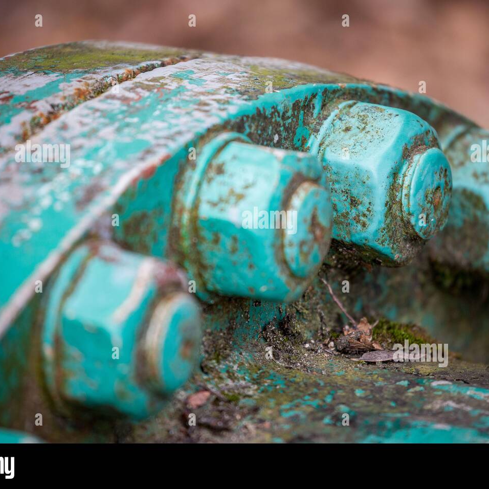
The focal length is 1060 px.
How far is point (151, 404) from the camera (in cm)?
20.3
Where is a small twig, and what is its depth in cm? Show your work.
Location: (338, 303)
Opposite edges: (320, 276), (355, 325)
Span in the image = √((355 - 320)² + (325 - 276)²) = 60 px
True span ≈ 1.5 cm
Depth = focal length × true span / span in the image = 1060 × 1.5 / 60 = 26.5 cm
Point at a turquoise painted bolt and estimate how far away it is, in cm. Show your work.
Location: (118, 333)
Opposite edges: (107, 414), (129, 252)
Span in the image = √((129 - 107)² + (414 - 252)²) = 163 px
True span ≈ 3.1 cm
Depth = focal length × true span / span in the image = 1060 × 3.1 / 163 = 20.2 cm
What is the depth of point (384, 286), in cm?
29.3
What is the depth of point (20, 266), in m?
0.205
